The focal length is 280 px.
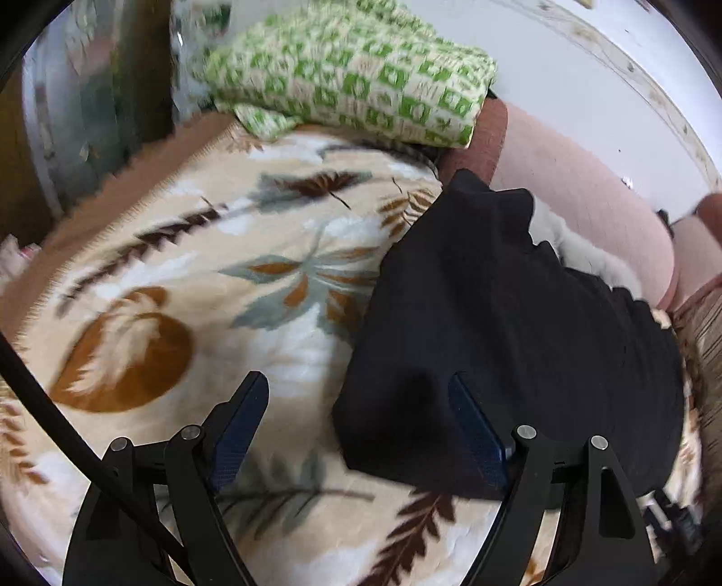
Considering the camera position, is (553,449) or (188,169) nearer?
(553,449)

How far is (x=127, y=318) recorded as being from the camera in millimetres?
153

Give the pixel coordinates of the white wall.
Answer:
[587,68]

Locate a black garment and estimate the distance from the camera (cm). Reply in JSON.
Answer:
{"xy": [506, 325], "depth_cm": 13.7}

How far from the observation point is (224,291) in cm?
21.0

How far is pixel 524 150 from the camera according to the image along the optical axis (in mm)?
398

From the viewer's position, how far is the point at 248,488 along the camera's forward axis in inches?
4.99

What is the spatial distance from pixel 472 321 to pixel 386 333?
4.8 centimetres

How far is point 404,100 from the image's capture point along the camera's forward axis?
1.065ft

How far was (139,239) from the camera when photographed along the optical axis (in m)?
0.233

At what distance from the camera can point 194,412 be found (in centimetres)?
14.7

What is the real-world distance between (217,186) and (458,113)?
1.154 ft

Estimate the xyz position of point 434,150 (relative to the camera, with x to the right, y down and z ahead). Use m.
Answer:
(0.145, -0.292, 0.467)

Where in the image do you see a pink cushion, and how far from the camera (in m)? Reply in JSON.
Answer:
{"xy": [587, 203], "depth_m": 0.394}

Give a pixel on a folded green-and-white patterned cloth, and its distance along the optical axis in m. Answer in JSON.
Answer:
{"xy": [361, 77], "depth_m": 0.317}

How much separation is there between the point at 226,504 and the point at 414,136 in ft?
1.615

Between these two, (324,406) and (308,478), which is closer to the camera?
(308,478)

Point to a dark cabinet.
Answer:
(90, 113)

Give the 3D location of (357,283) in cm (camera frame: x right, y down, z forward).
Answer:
(-0.2, -1.6, 25.6)

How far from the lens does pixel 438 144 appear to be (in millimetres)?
383

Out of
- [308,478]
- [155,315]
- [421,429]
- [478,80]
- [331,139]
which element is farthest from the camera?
[331,139]

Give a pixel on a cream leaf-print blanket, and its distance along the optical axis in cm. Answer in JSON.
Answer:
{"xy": [190, 280], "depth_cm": 19.9}

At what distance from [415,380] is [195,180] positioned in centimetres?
38.5
